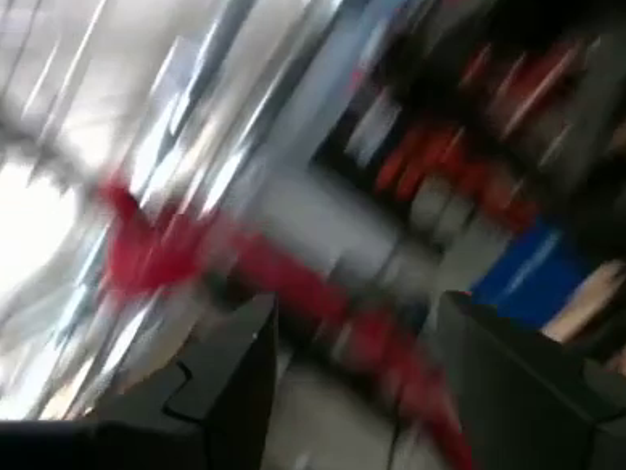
A straight line from the surface at <572, 364> to the surface at <557, 280> would be 2.4 m long.
The actual distance between the surface at <171, 24> and the surface at <533, 372> is close to 4.0 m.
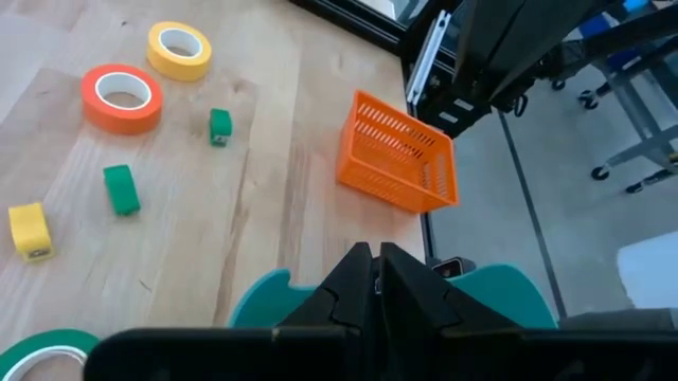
A straight line from the surface at <422, 174> to the surface at <501, 212> would be 1.9 m long.
The actual distance between the surface at <602, 204> and the surface at <514, 230> is close to 1.4 m.
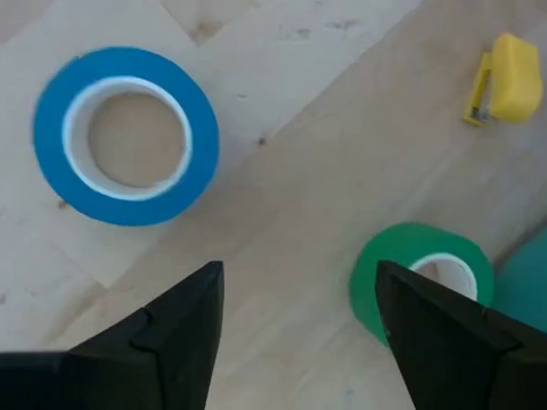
A straight line from the surface at <476, 346> to the surface at <269, 224> would be 0.1 m long.
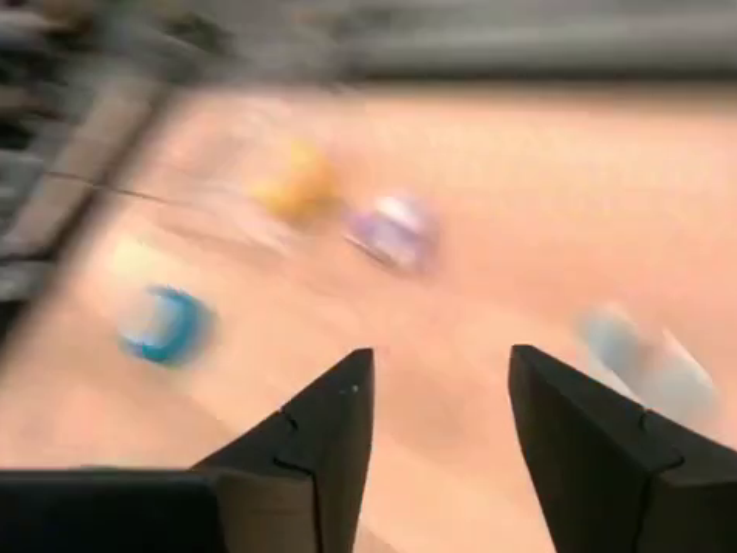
A straight line from the surface at <178, 451> to the surface at <593, 392> would be 0.4 m long.
